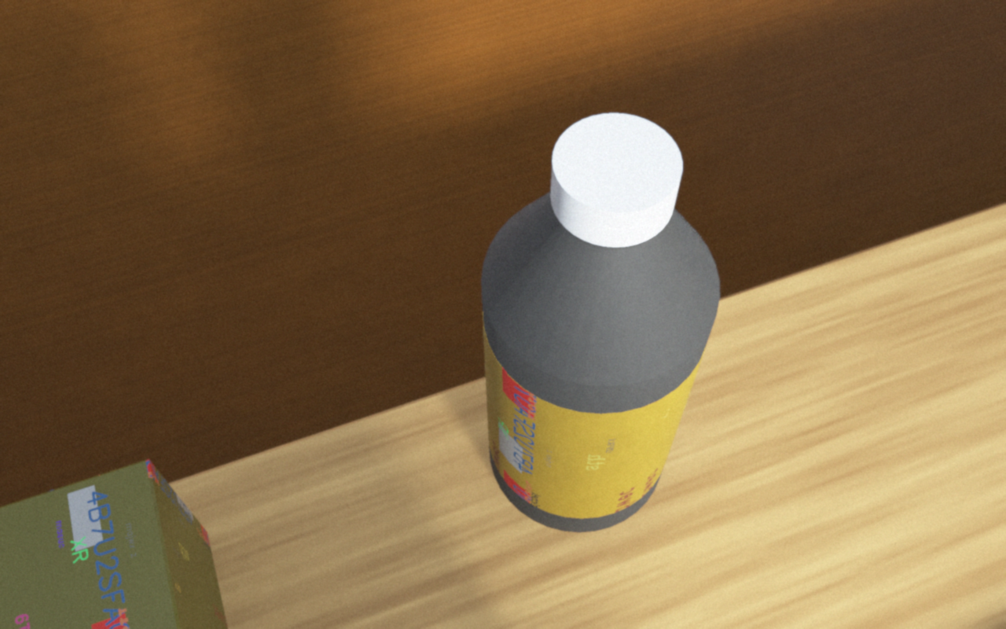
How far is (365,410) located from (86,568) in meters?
0.751

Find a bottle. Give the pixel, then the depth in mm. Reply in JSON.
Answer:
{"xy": [594, 328], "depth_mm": 241}

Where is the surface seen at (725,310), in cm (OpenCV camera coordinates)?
(9.1, -0.1, 39.3)

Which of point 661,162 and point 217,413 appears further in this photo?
point 217,413

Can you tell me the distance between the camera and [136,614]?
0.865ft

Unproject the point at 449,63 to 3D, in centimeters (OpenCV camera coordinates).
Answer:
(-3.7, -17.2, 65.8)

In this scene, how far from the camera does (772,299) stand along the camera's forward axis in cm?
39.6

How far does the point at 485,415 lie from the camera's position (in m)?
0.369

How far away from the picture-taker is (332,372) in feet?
3.061

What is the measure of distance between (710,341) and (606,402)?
14.2 cm

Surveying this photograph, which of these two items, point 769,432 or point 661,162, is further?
point 769,432

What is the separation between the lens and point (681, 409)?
0.293m

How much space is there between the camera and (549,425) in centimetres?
27.5

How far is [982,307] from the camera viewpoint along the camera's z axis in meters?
0.394

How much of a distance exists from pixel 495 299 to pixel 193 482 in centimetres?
16.3

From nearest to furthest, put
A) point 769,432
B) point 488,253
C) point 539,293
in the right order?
point 539,293 < point 488,253 < point 769,432

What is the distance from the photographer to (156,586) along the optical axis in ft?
0.878

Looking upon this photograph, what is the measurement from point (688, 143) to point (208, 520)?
0.600m
